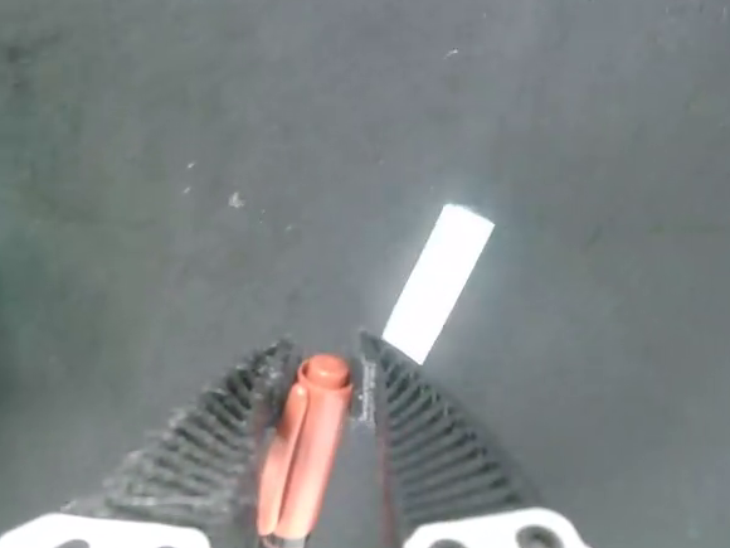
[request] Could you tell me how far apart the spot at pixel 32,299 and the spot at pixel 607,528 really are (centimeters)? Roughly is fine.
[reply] About 26 centimeters.
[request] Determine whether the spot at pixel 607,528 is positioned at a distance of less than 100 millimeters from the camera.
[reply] Nope.
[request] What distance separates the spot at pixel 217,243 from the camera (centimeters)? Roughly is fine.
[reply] About 21 centimeters.
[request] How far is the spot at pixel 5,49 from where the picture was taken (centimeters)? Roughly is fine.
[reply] About 19 centimeters.
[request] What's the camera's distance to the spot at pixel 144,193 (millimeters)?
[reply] About 206 millimeters.
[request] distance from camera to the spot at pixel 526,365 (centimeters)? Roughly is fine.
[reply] About 23 centimeters.
